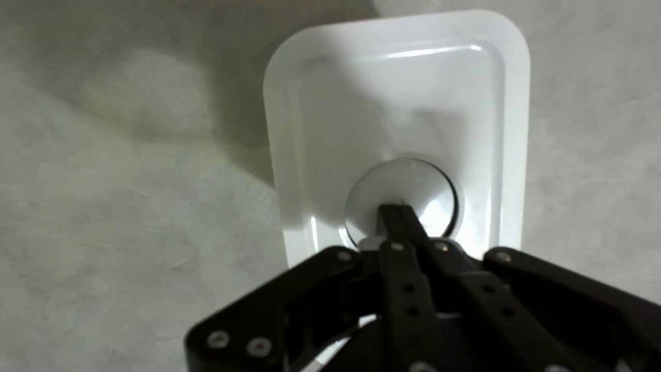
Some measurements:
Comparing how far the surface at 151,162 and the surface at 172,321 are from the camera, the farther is the surface at 172,321.
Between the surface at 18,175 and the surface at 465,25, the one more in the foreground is the surface at 465,25.
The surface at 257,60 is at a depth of 288 mm.
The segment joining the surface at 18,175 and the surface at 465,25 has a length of 344 mm.
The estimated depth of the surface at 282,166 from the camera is 176 mm.
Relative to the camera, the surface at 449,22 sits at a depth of 155 mm.
